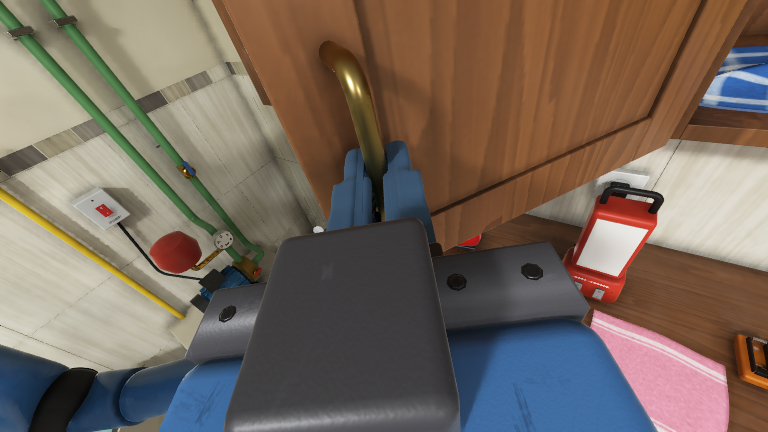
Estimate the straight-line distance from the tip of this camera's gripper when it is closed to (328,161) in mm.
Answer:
29

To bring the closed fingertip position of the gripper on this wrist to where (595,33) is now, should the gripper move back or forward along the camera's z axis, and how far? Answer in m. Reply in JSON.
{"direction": "forward", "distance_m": 0.026}

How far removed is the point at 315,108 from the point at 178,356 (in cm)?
171.1

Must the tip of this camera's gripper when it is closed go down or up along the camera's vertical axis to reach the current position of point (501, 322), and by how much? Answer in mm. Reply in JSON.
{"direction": "down", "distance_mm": 51}

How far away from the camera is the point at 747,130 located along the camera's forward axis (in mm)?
271

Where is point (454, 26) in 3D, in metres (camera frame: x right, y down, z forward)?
(0.037, -0.098, 0.145)

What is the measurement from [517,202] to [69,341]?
1.54 m

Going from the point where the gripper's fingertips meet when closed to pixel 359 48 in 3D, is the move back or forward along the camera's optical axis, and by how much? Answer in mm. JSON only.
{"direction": "back", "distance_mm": 27}

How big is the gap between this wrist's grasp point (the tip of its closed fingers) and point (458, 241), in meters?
0.13

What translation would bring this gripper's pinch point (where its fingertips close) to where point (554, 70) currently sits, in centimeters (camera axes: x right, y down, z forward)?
(11.6, -7.0, 3.1)

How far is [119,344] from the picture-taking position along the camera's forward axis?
1.14 m

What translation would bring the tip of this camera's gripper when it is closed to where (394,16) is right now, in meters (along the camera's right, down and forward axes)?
(0.007, -0.066, -0.024)

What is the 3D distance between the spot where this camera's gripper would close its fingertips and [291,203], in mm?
1612

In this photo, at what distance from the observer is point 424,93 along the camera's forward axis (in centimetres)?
16.0

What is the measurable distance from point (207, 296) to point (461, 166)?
4.266 ft

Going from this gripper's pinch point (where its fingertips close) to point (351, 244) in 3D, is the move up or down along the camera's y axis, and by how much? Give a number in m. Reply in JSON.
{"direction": "down", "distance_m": 0.033}

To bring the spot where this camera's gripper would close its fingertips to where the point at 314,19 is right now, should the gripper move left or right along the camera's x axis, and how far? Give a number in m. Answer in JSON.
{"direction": "left", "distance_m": 0.027}

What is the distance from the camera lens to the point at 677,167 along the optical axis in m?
0.57

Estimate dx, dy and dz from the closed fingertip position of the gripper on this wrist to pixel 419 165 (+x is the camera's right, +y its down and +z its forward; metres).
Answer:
(0.026, -0.007, 0.034)

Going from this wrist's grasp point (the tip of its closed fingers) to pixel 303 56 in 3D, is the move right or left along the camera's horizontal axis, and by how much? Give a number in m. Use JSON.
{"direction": "left", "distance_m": 0.033}
